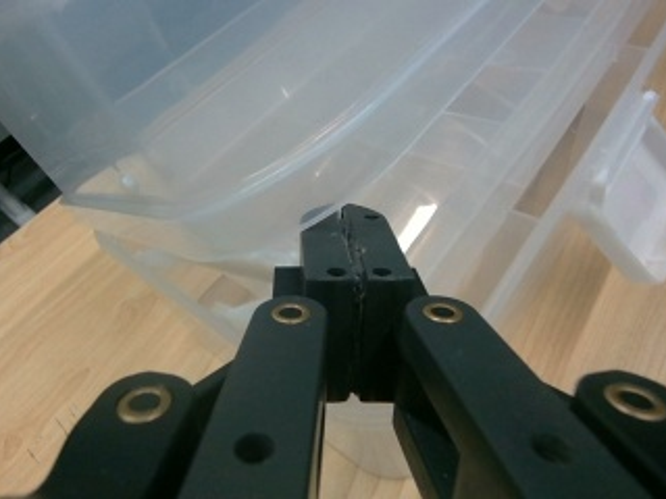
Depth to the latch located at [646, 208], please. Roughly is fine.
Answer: 8 inches
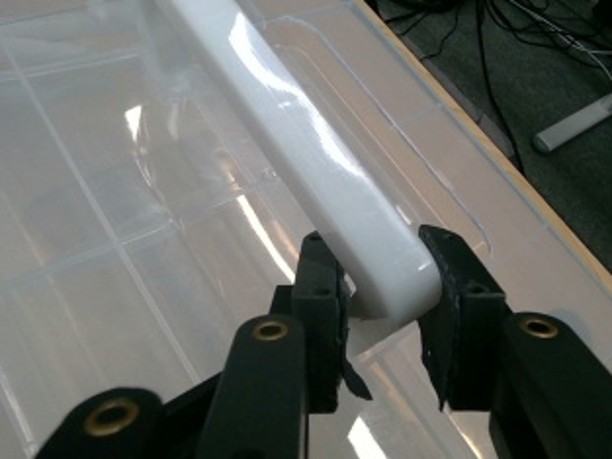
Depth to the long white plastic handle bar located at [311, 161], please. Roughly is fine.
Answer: 4 inches
